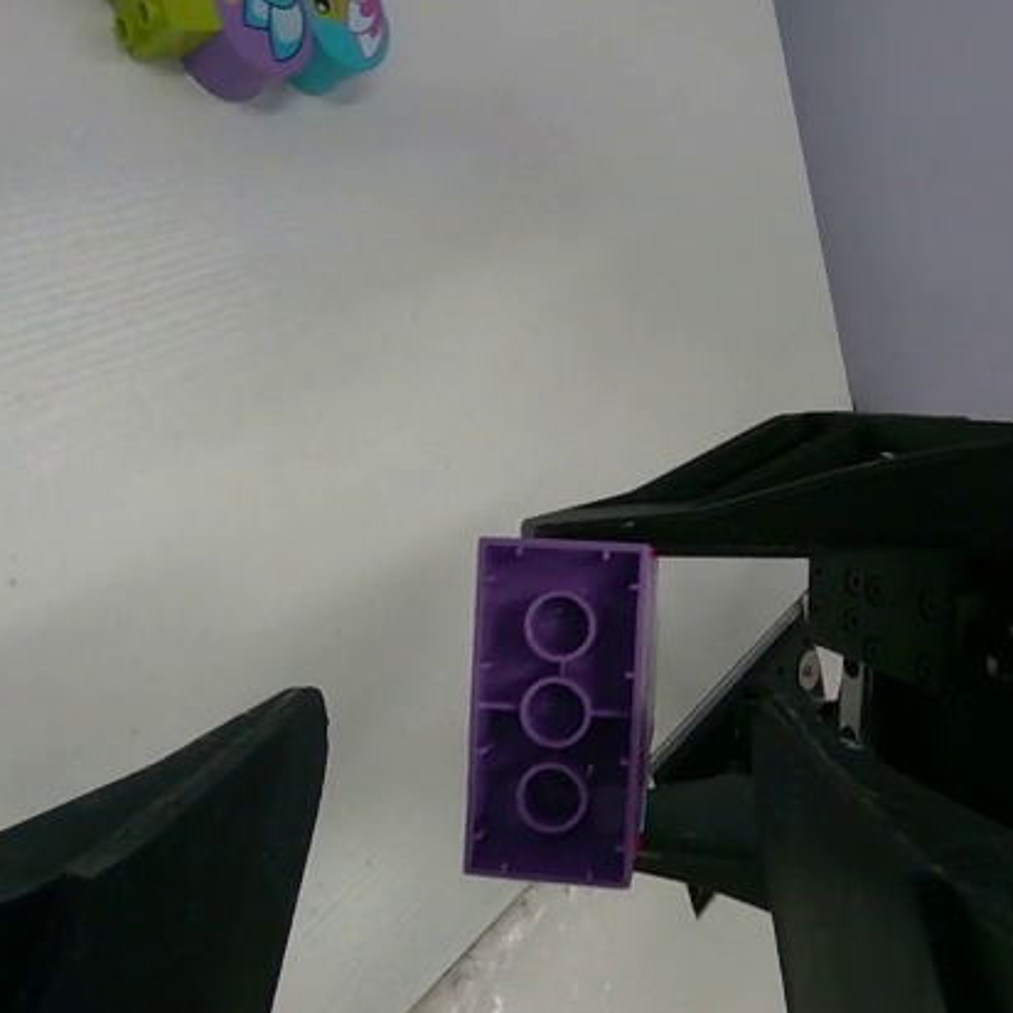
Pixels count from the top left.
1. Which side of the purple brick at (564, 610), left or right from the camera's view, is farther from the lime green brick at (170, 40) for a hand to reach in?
right
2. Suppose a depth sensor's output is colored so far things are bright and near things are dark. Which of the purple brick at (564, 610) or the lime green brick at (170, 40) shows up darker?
the purple brick
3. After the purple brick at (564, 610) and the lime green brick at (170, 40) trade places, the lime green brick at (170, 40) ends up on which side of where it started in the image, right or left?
right
